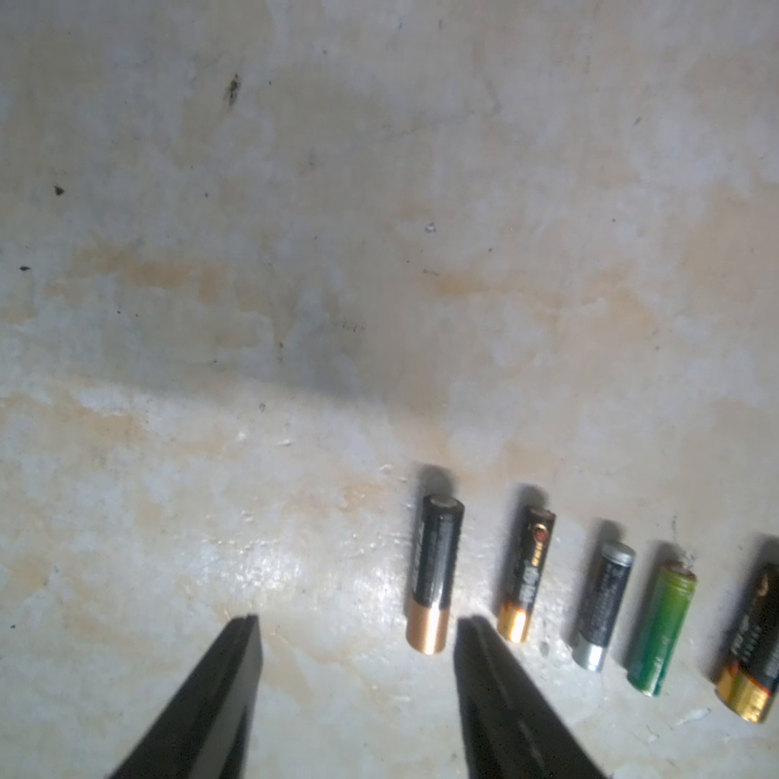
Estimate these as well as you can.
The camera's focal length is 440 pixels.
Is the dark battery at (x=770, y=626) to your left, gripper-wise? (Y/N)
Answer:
N.
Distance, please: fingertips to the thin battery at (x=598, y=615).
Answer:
Approx. 9.5 centimeters.
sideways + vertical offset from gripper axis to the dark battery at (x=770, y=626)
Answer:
Right by 13.2 centimeters, down by 4.1 centimeters.
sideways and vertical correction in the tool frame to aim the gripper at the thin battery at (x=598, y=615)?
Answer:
Right by 7.7 centimeters, down by 4.2 centimeters.
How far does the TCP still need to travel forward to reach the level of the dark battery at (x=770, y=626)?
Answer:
Approx. 3.2 centimeters.
